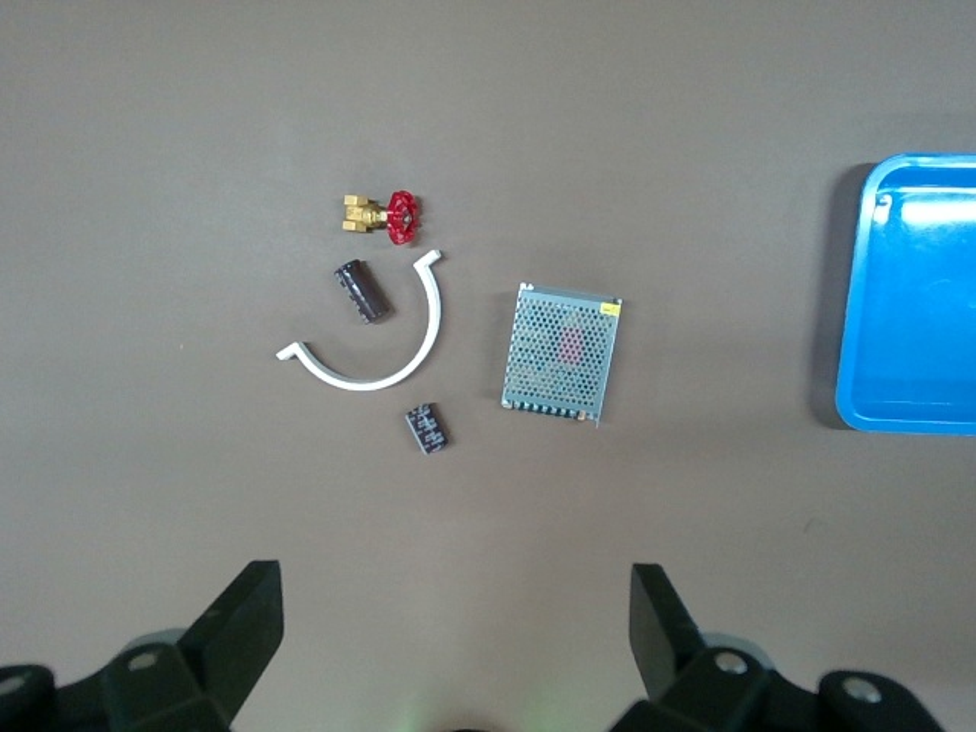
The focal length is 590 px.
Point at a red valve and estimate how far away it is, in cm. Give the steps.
Position in the image: (401, 212)
Edge pixels: (402, 191), (402, 243)
Span in pixels = 243 − 191 = 52 px
Physical span ≈ 4.8 cm
Distance from the camera = focal length × physical span ÷ span in pixels = 590 × 4.8 ÷ 52 = 54.5 cm
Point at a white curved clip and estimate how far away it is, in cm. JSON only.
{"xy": [299, 351], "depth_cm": 60.8}
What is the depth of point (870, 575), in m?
0.636
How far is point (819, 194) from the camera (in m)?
0.574
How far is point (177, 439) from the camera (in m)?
0.656
